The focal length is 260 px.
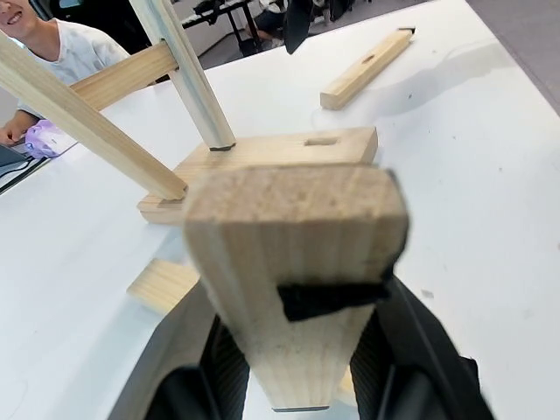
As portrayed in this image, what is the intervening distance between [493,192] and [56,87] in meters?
0.321

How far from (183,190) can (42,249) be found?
0.219 m

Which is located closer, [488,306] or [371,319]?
[371,319]

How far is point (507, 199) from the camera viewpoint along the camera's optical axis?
178mm

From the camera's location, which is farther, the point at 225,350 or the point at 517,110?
the point at 517,110

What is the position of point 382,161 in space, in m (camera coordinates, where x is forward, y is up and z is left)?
(0.252, 0.064, -0.089)

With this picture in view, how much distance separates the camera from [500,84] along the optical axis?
283mm

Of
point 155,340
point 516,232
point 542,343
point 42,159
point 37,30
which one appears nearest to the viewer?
point 155,340

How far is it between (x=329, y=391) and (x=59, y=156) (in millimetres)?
792

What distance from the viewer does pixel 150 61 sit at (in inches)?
10.24

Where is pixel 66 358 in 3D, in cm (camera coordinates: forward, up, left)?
(20.2, -9.9, 17.0)

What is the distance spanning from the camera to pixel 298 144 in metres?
0.277

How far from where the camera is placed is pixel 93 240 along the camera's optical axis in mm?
312

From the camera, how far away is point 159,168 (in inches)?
10.02

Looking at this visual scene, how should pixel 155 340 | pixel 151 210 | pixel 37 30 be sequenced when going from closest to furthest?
pixel 155 340, pixel 151 210, pixel 37 30

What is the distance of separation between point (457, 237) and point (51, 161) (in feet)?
2.632

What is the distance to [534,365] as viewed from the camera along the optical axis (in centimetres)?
11.3

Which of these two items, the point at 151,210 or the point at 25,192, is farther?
the point at 25,192

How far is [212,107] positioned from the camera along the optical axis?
306 mm

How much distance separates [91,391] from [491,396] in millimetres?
229

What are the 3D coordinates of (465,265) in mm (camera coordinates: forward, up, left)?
(155, -22, -103)

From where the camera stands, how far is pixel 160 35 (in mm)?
270

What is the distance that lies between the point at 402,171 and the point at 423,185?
0.027 metres
